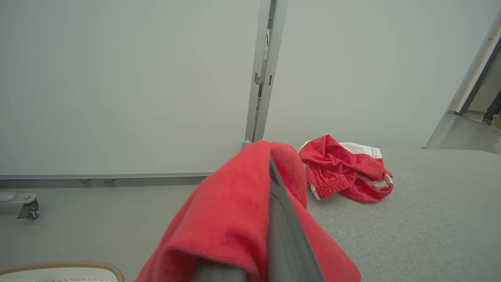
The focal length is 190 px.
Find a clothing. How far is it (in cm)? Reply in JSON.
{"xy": [348, 178], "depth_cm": 34.9}
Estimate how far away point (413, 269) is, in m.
0.239
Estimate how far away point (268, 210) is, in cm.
7.0
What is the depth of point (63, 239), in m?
0.568
